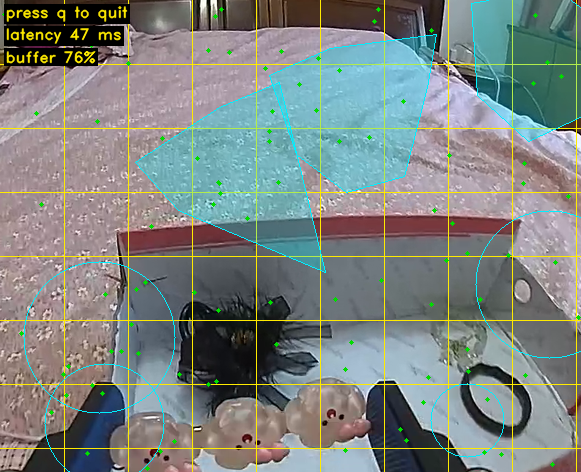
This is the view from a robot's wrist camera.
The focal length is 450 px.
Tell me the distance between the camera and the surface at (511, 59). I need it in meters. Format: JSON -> {"answer_m": 2.176}
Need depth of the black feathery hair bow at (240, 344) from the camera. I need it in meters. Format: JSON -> {"answer_m": 0.239}
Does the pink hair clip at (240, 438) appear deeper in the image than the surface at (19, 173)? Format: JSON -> {"answer": false}
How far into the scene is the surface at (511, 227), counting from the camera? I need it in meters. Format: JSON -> {"answer_m": 0.294}
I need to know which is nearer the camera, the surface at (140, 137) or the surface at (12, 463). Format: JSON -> {"answer": "surface at (12, 463)"}
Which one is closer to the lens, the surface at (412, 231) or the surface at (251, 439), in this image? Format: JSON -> {"answer": "surface at (251, 439)"}
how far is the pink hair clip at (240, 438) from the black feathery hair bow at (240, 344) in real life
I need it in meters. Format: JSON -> {"answer_m": 0.145}
